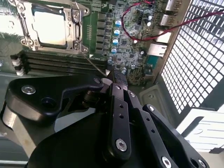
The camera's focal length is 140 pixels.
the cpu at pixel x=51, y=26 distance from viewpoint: 0.188 meters.
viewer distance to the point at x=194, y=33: 0.138 meters.
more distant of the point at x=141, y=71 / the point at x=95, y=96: The point at x=141, y=71.
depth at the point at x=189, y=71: 0.140 meters.
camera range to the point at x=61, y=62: 0.232 meters.
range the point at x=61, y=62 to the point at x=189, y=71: 0.189 meters.
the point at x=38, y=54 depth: 0.223 meters.
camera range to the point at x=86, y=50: 0.219 meters.
